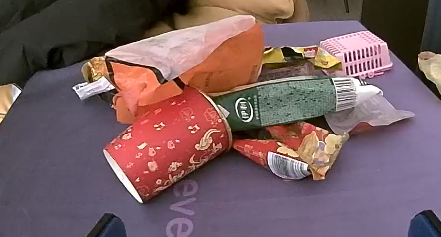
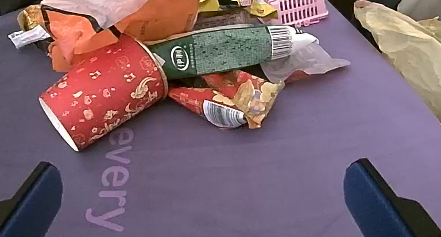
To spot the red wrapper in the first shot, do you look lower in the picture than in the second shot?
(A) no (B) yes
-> B
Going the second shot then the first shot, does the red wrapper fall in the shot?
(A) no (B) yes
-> B
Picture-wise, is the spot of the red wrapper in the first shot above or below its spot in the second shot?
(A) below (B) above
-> A
